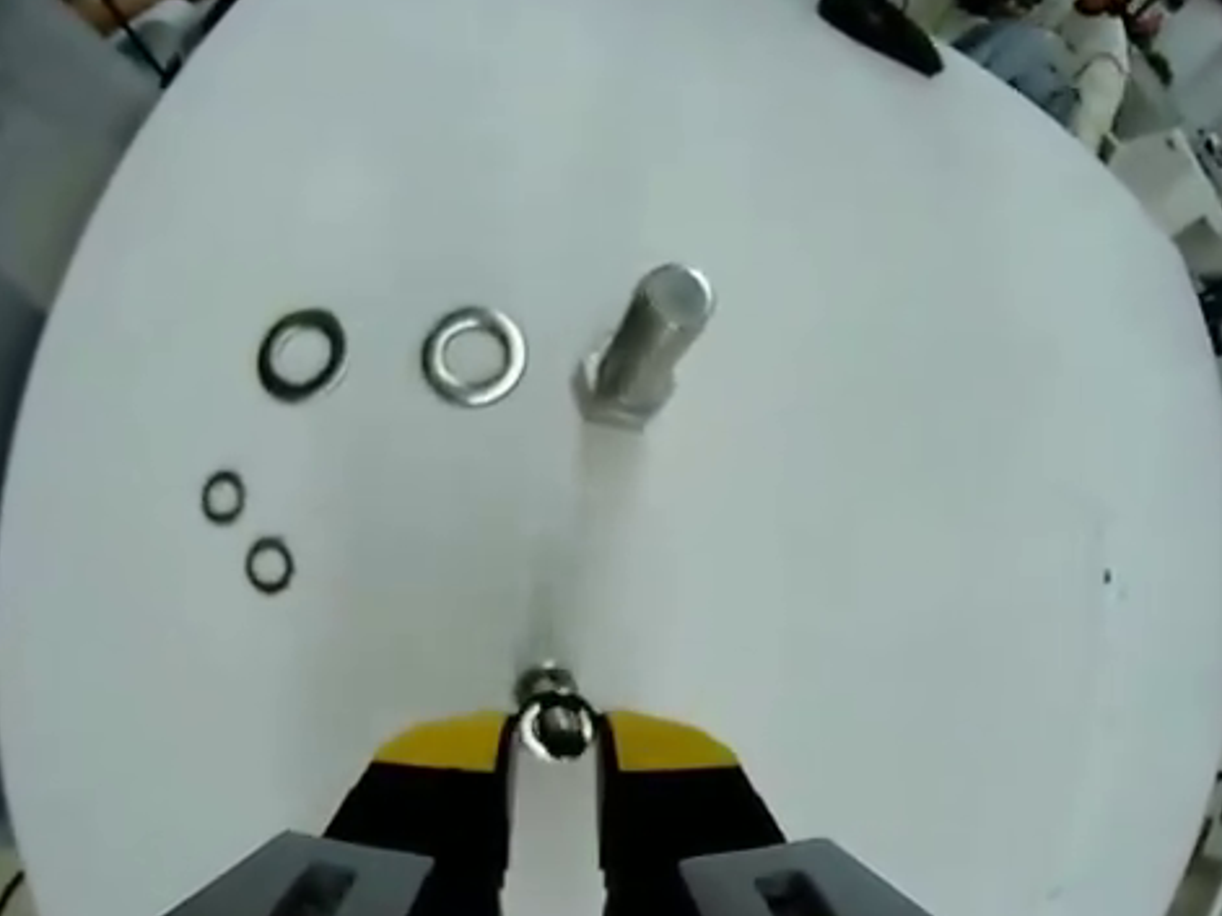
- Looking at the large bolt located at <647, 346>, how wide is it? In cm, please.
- About 1.9 cm
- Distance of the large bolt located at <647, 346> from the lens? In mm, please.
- About 133 mm
